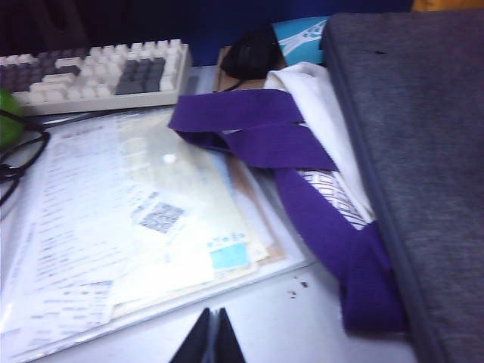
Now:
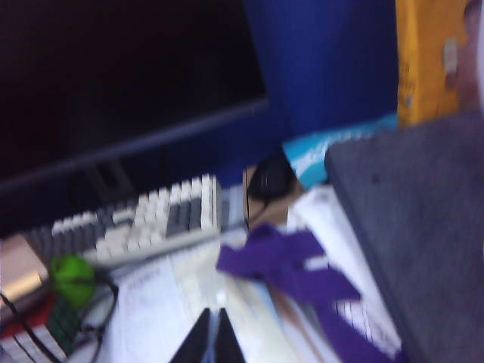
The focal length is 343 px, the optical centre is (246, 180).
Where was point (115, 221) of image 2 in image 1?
[57, 65]
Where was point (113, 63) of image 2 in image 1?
out of view
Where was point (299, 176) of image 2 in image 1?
[286, 54]
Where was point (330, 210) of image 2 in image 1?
[317, 84]
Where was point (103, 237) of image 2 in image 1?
[39, 80]
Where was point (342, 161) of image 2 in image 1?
[345, 30]
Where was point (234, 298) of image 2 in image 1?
[185, 162]
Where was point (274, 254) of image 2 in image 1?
[243, 111]
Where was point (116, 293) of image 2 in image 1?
[46, 140]
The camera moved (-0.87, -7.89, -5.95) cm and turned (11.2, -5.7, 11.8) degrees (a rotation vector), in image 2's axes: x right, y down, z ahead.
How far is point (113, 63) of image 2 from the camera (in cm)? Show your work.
Same point in image 1: out of view, so can't triangulate
Depth by eye: about 44.1 cm
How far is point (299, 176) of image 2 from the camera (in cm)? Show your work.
Same point in image 1: (286, 54)
Lens distortion: small
Corrected for the turn = (286, 54) rotated by (-11.2, 5.7, -11.8) degrees = (299, 116)
Shift in y = 116 - 176 = -60 px
Pixels from centre = 116 - 180 = -64 px
Depth = (focal length * move down - pixels from centre * move ahead) / shift = (343 * (-7.89) - (-64) * (-5.95)) / (-60) = (-2706.27 - 380.8) / (-60) = -3087.07 / (-60) = 51.5 cm
